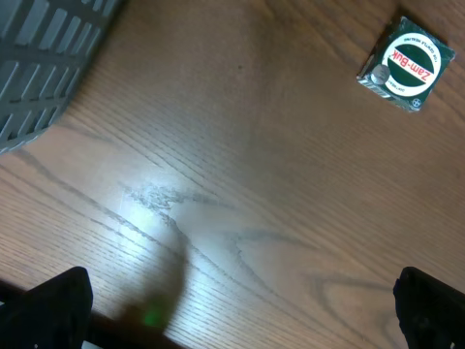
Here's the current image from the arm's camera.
| the green tin near (409, 59) to the grey basket near (11, 47) straight line (centimetres) | 30.3 |
| the green tin - width (centimetres) | 6.5 |
| larger camera distance the grey basket or the green tin | green tin |
